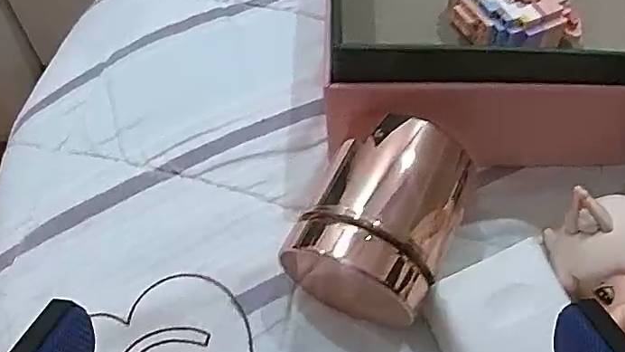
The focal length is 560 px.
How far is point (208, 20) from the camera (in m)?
0.25
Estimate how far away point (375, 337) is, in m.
0.17
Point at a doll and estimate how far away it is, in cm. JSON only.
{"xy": [611, 252], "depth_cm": 14.5}
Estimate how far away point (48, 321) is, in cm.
9.3
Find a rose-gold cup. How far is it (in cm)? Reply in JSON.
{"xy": [369, 243], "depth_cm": 14.8}
